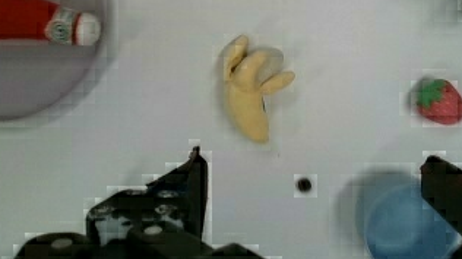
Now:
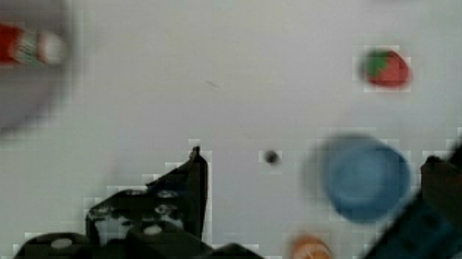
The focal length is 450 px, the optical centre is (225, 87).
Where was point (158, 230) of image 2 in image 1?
on the gripper
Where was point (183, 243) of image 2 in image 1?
on the gripper
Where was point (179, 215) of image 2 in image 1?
on the gripper
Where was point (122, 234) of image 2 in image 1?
on the gripper
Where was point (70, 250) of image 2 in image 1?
on the gripper
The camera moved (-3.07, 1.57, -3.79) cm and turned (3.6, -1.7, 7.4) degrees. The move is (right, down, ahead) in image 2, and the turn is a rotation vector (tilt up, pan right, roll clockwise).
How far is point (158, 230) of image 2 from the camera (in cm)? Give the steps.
In image 1: it moves with the camera, so can't triangulate
Estimated depth ≈ 10.0 cm
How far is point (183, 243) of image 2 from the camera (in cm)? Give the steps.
In image 1: it moves with the camera, so can't triangulate
Estimated depth ≈ 9.6 cm
